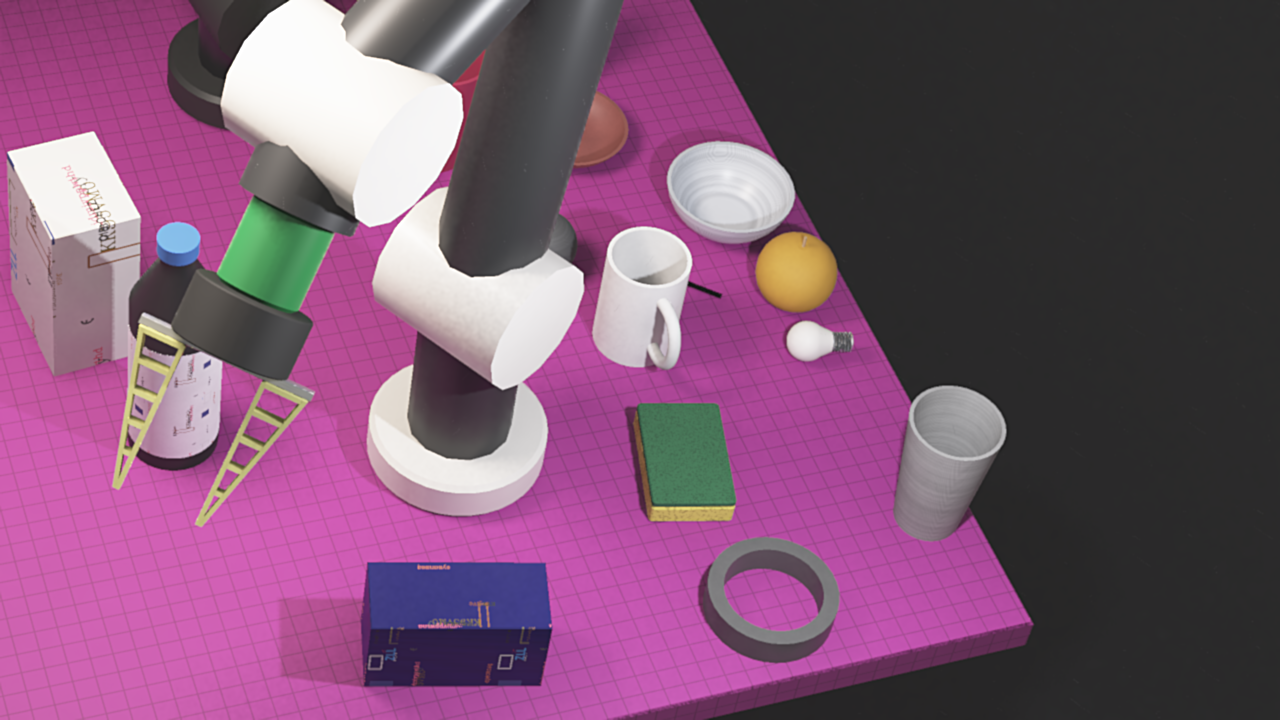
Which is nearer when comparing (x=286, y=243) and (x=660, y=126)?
(x=286, y=243)

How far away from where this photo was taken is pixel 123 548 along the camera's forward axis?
6.677 ft

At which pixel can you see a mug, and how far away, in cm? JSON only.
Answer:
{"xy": [642, 298], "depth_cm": 217.0}

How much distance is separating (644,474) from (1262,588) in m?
1.405

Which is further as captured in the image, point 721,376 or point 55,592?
point 721,376

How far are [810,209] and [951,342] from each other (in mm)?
276

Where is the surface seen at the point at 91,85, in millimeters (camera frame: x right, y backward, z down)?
(-467, -2356, -234)

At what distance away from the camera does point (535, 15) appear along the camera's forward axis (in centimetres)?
182.5

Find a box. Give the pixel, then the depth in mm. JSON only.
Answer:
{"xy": [455, 624], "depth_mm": 1943}

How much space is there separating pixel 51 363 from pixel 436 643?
1.337ft

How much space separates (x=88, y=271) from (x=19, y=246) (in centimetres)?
8.7

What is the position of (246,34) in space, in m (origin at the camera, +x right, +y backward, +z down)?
(-0.322, -2.269, -0.267)

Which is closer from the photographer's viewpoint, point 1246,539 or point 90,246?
point 90,246

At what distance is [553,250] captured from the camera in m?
2.240

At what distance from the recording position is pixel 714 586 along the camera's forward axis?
2.059 m

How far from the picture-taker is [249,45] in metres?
1.734

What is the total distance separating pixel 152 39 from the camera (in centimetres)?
240.6

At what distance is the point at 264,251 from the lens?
5.727 ft

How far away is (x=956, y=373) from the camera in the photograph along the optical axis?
3483 millimetres
